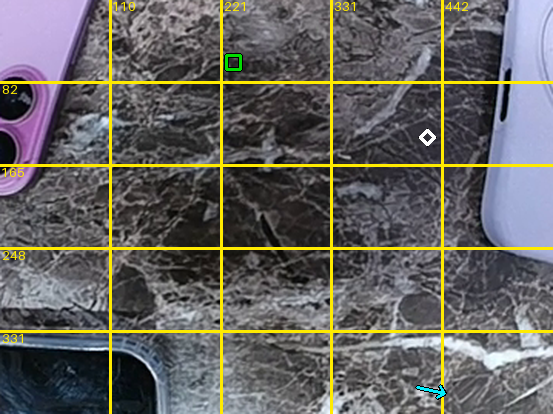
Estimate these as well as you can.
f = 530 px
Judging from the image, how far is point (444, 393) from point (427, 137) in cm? ~9.0 cm
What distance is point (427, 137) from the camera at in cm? Close to 17.3 cm.
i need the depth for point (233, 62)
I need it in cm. Around 16.5 cm.
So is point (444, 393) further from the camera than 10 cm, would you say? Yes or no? yes
